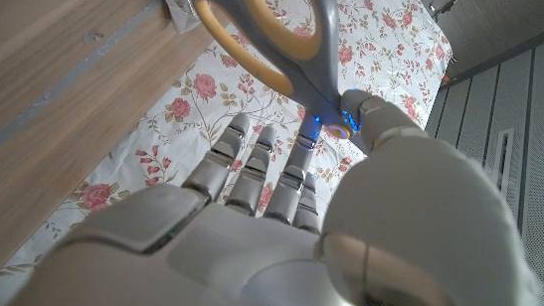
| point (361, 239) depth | 2 in. |
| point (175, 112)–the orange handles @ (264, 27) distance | 22 in. |
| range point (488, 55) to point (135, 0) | 95 in. |
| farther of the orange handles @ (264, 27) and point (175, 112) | Point (175, 112). |
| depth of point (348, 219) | 2 in. |
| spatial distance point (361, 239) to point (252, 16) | 4 in. |
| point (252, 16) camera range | 4 in. |
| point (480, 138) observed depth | 55 in. |
